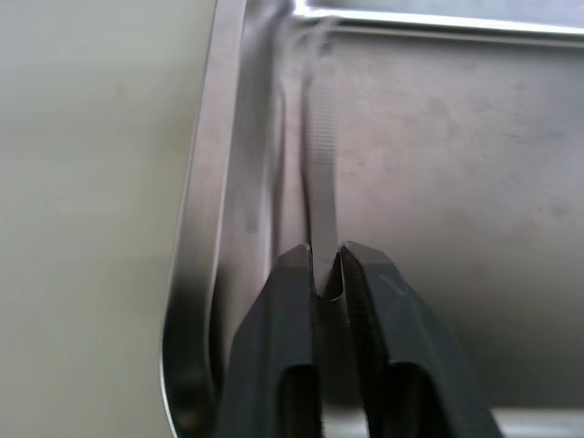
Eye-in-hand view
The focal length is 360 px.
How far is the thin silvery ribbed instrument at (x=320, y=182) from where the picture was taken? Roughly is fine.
The thin silvery ribbed instrument at (x=320, y=182) sits about 11 cm away.
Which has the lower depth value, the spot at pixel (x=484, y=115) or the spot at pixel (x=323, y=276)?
Closer: the spot at pixel (x=323, y=276)
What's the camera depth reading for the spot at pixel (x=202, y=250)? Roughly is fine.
The depth is 9 cm.
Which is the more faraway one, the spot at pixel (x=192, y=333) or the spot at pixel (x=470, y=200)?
The spot at pixel (x=470, y=200), by depth.
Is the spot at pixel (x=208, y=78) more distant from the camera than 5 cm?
yes
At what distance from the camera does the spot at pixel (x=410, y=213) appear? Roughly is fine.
About 11 cm from the camera.
